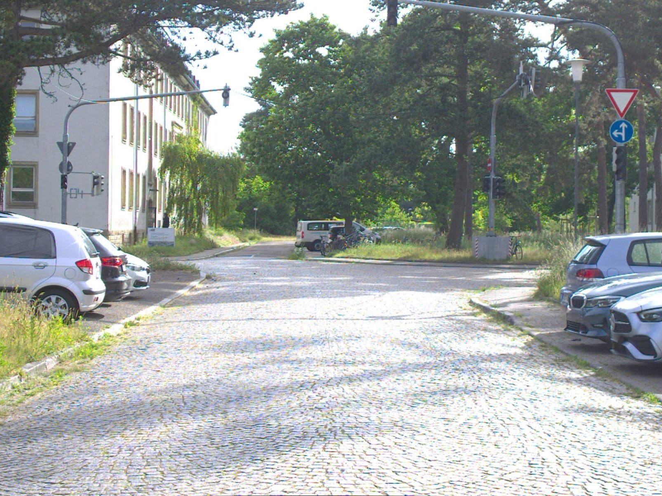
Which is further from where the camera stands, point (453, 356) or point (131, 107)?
point (131, 107)

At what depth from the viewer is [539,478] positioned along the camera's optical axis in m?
8.98

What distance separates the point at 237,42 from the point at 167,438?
99.3ft

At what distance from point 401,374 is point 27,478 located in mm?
6632

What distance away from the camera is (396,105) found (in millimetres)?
64401

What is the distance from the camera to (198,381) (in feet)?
45.6

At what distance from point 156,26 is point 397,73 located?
2627cm

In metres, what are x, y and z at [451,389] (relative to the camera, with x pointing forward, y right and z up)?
(13.59, 1.16, -1.35)

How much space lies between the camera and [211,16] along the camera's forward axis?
3953 cm

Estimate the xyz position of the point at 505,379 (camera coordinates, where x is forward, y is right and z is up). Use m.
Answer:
(14.62, 1.80, -1.35)

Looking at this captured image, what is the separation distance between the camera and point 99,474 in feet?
28.3

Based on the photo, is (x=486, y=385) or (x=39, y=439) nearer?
(x=39, y=439)

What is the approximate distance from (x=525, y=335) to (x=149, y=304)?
8.65 metres

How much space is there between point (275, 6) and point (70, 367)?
24.7m

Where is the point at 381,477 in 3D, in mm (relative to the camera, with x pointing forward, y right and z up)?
(8701, 310, -1397)

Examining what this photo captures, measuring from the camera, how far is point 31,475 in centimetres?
880

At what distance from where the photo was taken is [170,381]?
1398 cm

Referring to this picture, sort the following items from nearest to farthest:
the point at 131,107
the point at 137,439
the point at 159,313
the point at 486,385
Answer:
the point at 137,439
the point at 486,385
the point at 159,313
the point at 131,107

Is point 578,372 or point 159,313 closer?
point 578,372

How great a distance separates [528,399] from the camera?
13.1m

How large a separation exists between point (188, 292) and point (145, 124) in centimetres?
4557

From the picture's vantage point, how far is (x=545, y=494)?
27.7 feet

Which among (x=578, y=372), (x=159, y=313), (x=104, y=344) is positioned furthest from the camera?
(x=159, y=313)
